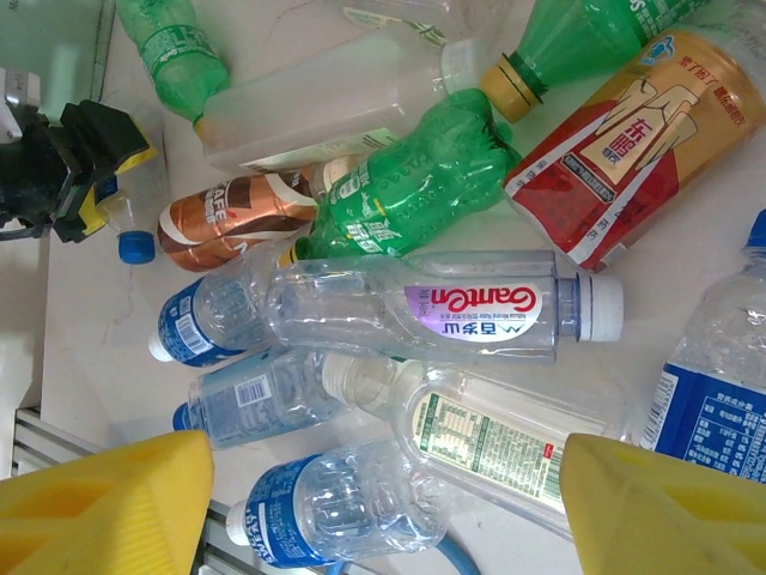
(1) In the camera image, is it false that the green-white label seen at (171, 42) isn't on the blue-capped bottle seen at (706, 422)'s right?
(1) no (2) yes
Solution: (1)
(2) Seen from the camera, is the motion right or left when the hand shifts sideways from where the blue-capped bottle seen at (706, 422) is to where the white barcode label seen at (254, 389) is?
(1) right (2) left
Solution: (2)
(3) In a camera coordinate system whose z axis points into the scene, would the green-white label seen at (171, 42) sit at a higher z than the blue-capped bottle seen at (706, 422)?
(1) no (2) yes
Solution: (2)
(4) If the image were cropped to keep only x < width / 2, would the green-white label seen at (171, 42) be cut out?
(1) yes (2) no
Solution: (2)
